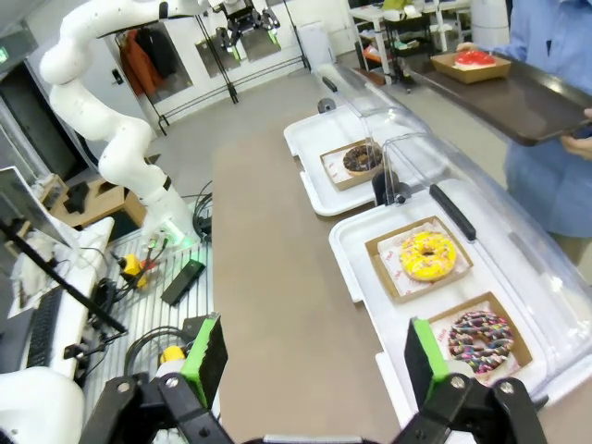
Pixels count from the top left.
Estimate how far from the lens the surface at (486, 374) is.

35.8 cm or so.

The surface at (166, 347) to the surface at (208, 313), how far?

The distance is about 14.4 cm.

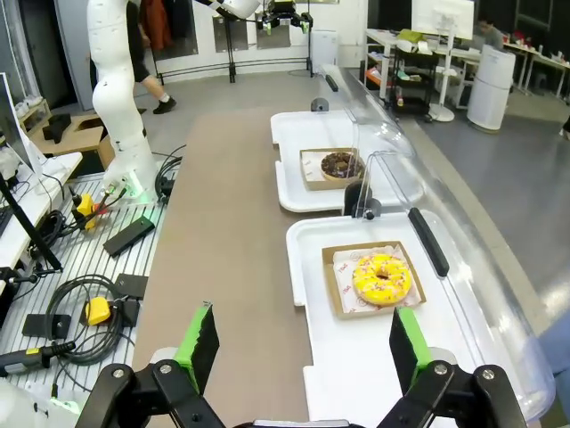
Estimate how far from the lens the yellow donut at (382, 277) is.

50.7 cm or so.

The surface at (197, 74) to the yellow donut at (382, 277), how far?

The distance is about 425.7 cm.

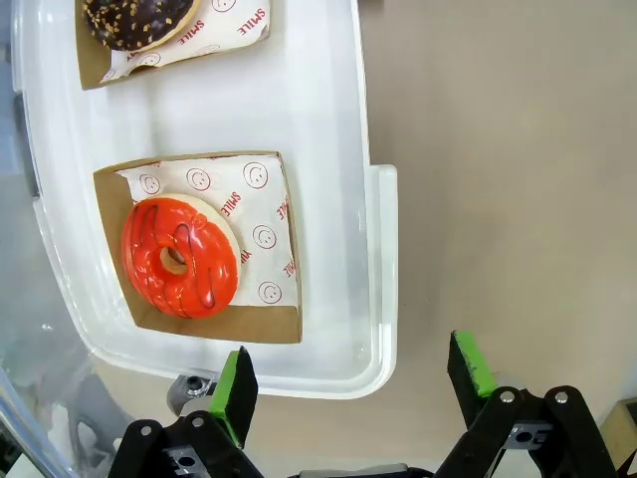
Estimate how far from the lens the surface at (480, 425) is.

7.8 cm or so.

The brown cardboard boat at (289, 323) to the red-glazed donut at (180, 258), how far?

The distance is about 8.9 cm.

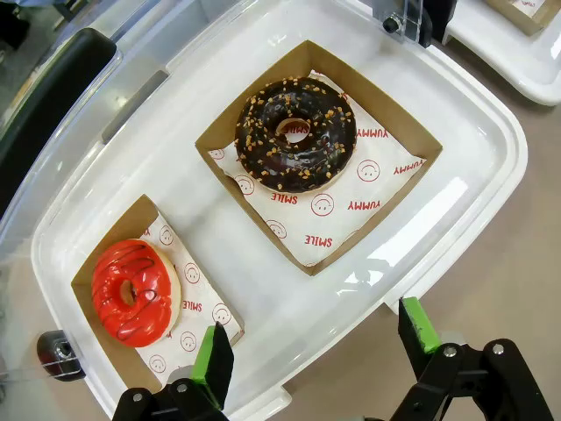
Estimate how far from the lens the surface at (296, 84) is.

22.3 cm or so.

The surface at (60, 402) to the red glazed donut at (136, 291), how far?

The distance is about 24.9 cm.

